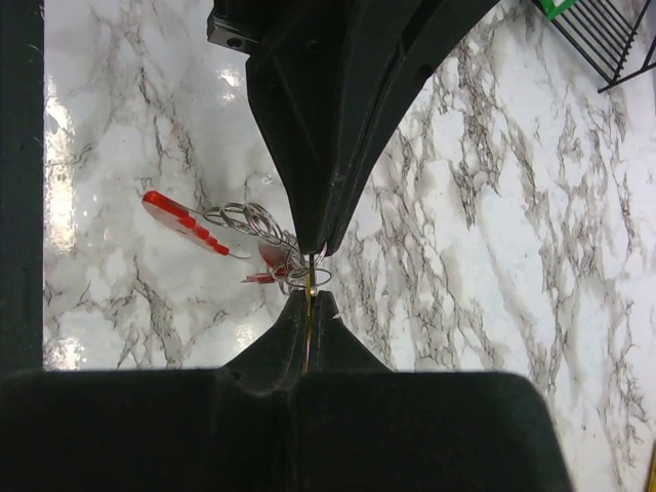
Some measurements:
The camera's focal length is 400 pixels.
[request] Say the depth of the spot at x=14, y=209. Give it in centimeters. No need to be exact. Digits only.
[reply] 28
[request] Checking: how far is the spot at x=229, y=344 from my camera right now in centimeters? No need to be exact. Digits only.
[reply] 33
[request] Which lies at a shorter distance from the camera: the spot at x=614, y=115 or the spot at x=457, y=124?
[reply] spot at x=457, y=124
